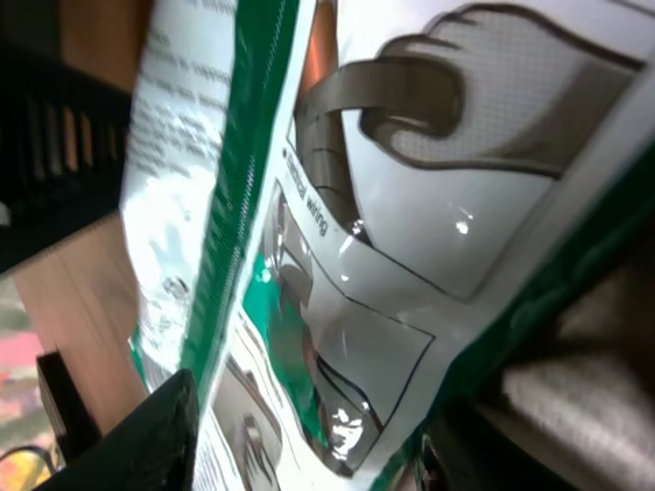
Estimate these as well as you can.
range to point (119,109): 119 mm
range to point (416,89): 72 mm
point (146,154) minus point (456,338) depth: 51 mm
